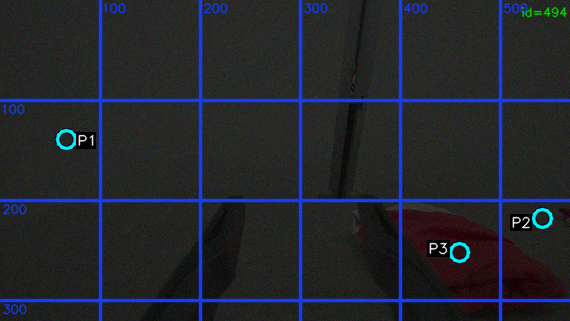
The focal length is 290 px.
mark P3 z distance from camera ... 25.4 centimetres
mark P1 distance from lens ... 73.4 centimetres
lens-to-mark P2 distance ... 44.0 centimetres
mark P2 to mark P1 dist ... 102.7 centimetres
